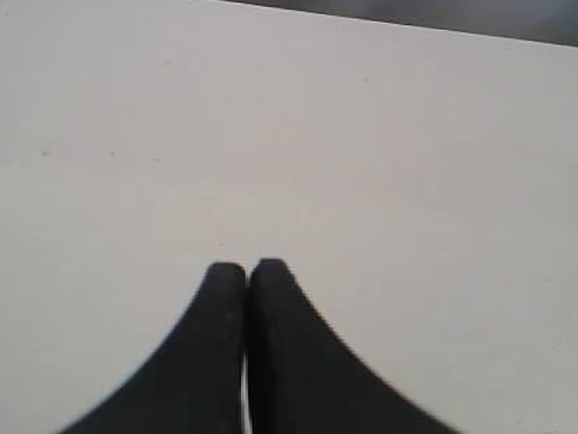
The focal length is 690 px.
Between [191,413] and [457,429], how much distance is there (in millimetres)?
278

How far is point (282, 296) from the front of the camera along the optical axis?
0.102 metres

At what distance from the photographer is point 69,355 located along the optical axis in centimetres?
32.6

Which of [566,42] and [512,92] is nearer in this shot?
[512,92]

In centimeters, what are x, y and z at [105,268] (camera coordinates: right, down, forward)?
(-9.9, 2.8, 37.1)

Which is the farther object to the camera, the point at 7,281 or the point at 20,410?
the point at 7,281

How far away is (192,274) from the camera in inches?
14.79

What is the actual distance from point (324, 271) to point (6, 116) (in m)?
0.250

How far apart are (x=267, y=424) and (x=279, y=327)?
0.013 m

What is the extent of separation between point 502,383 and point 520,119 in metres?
0.272

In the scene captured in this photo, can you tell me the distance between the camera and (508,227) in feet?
1.455

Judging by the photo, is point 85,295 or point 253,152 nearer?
point 85,295

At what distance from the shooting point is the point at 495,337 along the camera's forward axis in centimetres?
37.1

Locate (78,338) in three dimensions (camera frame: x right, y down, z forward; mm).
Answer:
(-101, 58, 333)

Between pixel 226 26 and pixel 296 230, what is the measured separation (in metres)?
0.290

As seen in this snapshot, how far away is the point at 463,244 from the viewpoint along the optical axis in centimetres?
42.6

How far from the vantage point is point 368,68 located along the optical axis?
596 mm

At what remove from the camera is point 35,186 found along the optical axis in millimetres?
415

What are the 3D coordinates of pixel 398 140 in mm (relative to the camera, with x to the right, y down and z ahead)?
(79, -56, 509)

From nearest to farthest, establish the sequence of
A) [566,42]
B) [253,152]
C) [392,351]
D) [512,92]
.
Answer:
[392,351] < [253,152] < [512,92] < [566,42]

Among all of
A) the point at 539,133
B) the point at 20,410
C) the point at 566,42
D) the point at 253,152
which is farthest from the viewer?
the point at 566,42

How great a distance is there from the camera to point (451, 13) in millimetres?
875
